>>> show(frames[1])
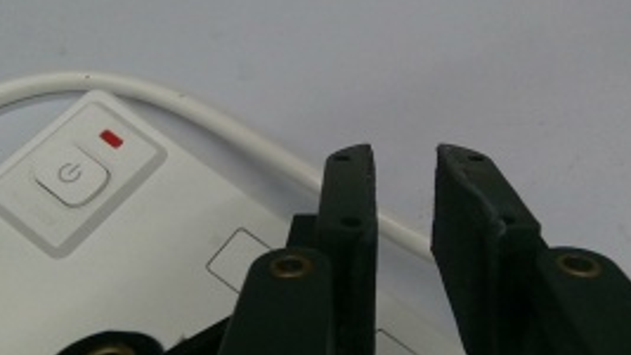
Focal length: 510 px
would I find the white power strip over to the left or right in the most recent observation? left
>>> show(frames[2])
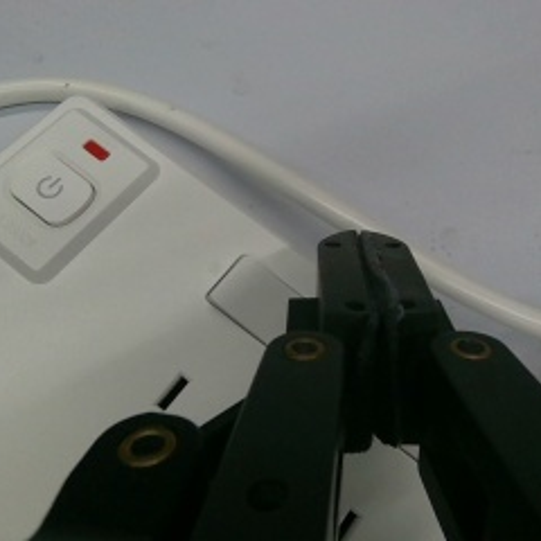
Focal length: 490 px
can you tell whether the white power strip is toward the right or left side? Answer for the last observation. left
